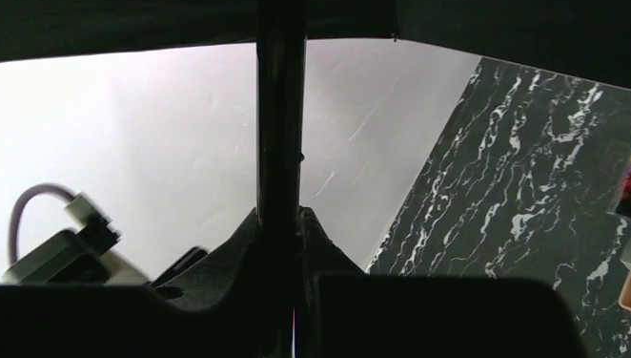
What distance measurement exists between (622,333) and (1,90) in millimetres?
873

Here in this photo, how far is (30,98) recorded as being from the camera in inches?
24.41

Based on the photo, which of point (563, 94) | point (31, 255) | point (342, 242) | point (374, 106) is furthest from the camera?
point (342, 242)

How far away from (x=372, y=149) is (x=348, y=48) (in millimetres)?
208

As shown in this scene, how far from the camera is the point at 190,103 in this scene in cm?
70.3

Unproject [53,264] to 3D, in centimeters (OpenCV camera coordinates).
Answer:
(-14.3, 4.7, 22.1)

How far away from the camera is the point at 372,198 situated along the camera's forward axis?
886mm

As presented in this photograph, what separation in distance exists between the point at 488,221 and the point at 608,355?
0.773ft

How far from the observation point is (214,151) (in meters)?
0.742

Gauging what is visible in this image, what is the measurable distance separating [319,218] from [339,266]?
771mm

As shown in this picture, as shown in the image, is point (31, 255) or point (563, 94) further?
point (563, 94)

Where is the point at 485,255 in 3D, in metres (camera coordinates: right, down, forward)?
(0.256, 0.114, 0.633)

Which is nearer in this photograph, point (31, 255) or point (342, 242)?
point (31, 255)

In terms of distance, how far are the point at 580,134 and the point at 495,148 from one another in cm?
13.5

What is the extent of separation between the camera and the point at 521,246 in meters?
0.589

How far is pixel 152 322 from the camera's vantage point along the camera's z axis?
0.032m

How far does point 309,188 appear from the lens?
82.9 cm

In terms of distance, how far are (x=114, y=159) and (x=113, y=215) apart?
0.100m

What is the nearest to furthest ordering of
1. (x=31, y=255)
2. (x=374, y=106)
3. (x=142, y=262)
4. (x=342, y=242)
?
(x=31, y=255) → (x=142, y=262) → (x=374, y=106) → (x=342, y=242)

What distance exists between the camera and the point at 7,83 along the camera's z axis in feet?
1.983

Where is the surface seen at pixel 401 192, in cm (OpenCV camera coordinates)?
(17.9, 2.7, 86.9)

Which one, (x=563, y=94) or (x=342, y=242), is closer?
(x=563, y=94)

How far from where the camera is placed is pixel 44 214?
26.65 inches
